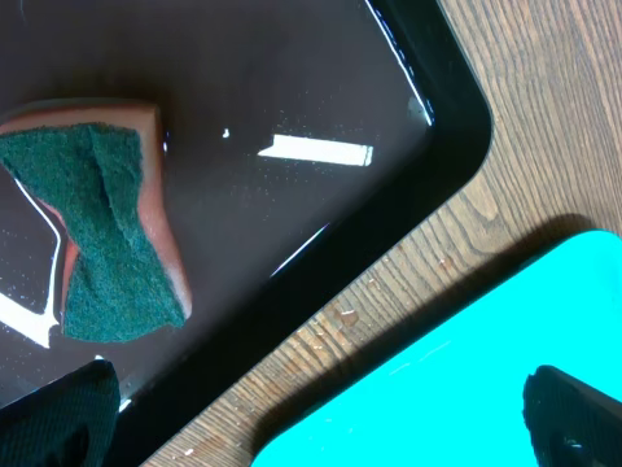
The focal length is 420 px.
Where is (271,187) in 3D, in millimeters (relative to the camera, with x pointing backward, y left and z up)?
(-200, 19, 22)

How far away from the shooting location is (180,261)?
0.189 metres

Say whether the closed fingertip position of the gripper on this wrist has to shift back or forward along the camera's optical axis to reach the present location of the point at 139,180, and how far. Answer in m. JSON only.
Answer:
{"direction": "forward", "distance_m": 0.059}

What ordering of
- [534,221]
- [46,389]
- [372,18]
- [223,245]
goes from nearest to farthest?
[46,389] < [372,18] < [223,245] < [534,221]

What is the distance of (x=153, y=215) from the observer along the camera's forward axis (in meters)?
0.169

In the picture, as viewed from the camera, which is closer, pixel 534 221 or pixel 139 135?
pixel 139 135

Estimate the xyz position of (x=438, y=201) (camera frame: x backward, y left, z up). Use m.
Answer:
(-0.188, -0.057, 0.014)

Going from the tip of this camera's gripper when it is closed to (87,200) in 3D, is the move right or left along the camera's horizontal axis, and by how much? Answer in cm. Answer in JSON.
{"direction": "left", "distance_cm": 8.1}

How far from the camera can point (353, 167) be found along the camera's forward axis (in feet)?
0.683

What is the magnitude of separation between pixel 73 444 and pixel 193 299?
0.421ft

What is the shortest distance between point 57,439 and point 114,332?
0.350 feet

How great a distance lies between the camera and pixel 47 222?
0.177 meters

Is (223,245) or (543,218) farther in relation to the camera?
(543,218)

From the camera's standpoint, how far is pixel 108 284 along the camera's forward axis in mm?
166

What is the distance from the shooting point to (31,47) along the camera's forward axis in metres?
0.151

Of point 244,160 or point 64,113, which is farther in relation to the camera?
point 244,160

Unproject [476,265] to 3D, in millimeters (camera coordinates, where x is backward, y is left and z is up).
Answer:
(-268, -107, -21)

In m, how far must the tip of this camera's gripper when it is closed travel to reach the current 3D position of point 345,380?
0.190

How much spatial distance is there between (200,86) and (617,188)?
279mm

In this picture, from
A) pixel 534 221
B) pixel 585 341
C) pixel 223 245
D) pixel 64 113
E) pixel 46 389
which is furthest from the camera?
pixel 585 341

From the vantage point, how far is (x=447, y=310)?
0.277 m

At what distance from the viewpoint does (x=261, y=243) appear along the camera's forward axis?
0.688 feet

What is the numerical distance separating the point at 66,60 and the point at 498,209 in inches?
9.15

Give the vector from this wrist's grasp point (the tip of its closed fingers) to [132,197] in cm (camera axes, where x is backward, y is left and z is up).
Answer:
(-6.1, 6.7, 4.7)

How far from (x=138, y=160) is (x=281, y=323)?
95 millimetres

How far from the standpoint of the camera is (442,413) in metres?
0.315
